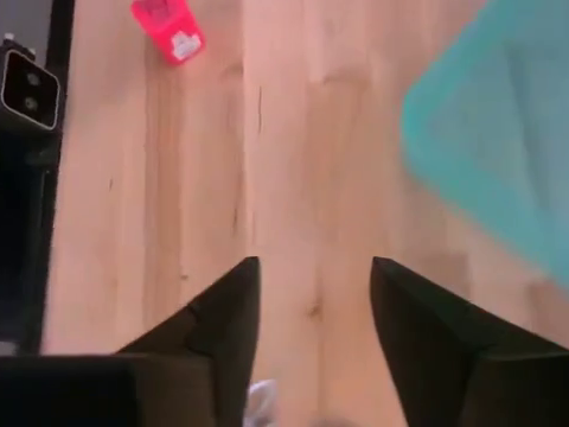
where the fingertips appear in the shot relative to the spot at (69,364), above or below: Above
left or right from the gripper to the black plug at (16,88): Left
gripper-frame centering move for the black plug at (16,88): Left by 189 mm; up by 43 mm
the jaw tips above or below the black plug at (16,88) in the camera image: Below
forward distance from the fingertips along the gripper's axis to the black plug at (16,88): 170 mm
